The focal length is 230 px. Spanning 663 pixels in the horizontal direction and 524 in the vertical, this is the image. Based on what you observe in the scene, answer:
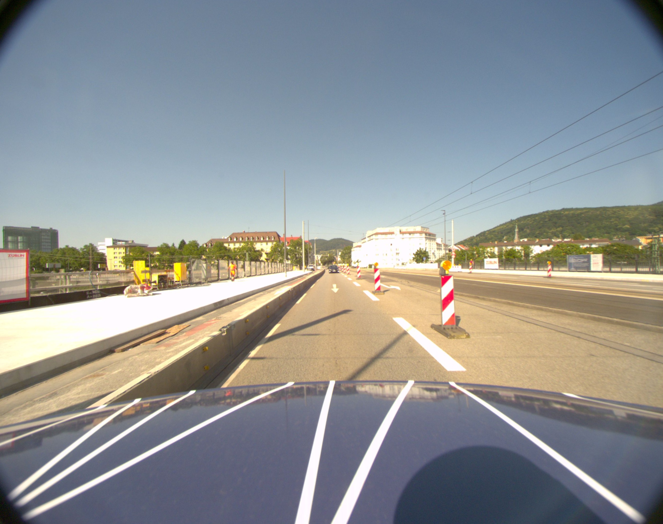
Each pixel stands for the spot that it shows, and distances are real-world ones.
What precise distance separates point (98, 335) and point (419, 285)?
1344cm

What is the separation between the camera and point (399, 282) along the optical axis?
17197 millimetres

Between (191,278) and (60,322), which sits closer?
(60,322)

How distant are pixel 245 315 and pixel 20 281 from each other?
25.4 ft

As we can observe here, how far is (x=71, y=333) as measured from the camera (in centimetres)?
538

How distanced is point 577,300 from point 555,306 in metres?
2.02

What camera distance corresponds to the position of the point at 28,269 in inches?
317

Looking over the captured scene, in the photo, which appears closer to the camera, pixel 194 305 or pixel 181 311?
pixel 181 311

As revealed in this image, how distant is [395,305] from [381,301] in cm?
132

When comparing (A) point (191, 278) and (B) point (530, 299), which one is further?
(A) point (191, 278)

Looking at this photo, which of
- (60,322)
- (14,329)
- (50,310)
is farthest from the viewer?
(50,310)

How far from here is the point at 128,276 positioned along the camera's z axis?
12.0 m

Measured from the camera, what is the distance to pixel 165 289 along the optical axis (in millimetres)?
13424

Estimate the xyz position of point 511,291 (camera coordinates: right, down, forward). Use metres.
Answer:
(8.11, 1.21, 10.55)

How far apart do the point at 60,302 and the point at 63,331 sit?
5.40 m

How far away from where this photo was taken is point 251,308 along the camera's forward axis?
8.97 m

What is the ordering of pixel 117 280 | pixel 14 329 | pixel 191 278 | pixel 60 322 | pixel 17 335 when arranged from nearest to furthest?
pixel 17 335, pixel 14 329, pixel 60 322, pixel 117 280, pixel 191 278

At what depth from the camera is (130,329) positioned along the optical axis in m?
5.77

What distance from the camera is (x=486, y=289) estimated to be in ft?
36.7

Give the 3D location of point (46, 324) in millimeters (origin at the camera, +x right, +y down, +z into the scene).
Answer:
(-7548, 1572, 6130)

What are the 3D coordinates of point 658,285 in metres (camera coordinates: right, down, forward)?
(20.38, 1.32, 14.59)

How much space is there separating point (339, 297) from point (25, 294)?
11268mm

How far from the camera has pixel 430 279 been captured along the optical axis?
60.2 ft
